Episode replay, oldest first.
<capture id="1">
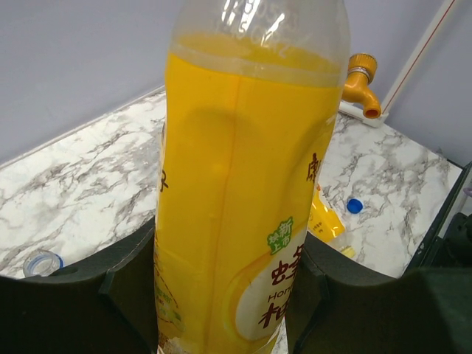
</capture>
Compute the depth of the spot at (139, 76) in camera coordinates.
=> The depth is 72.3 centimetres.
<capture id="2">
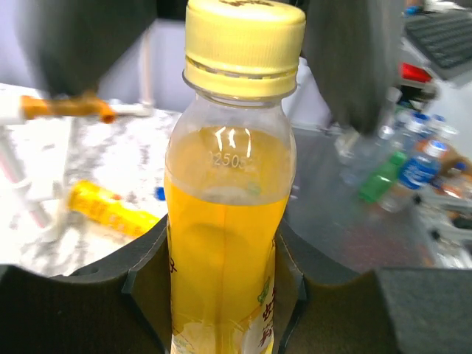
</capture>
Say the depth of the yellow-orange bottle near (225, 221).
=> Close to 8.5 centimetres.
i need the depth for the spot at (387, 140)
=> Roughly 68.5 centimetres from the viewpoint.
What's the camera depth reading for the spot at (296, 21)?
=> Close to 6.7 centimetres.
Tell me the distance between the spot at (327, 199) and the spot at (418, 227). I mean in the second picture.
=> They're about 24.4 centimetres apart.
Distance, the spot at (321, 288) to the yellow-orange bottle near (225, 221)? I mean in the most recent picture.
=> Just about 3.8 centimetres.
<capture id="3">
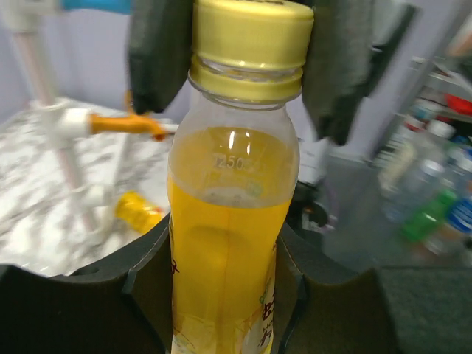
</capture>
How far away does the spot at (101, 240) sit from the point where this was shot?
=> Somewhere near 56.3 centimetres.
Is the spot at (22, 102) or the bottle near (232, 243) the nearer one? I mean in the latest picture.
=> The bottle near (232, 243) is closer to the camera.
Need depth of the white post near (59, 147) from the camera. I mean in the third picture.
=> Around 37.6 centimetres.
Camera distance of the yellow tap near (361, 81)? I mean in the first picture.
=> It's roughly 35.1 centimetres from the lens.
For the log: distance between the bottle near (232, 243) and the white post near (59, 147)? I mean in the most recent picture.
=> About 37.4 centimetres, straight-line.
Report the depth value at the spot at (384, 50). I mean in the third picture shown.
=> It's about 39.2 centimetres away.
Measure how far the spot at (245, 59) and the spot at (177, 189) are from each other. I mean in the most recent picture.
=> About 4.3 centimetres apart.
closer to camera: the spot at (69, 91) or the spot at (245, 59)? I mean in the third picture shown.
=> The spot at (245, 59), by the look of it.
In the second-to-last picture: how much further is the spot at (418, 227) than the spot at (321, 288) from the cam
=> 68.1 centimetres behind.
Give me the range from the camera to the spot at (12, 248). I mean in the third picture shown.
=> Estimated at 53.9 centimetres.
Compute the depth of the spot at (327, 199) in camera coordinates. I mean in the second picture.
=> I'd estimate 73.2 centimetres.
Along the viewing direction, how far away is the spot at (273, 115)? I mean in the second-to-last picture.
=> That's 8.1 centimetres.
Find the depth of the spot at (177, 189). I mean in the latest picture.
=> Around 9.0 centimetres.
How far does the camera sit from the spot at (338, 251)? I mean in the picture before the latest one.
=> The camera is 63.6 centimetres from the spot at (338, 251).
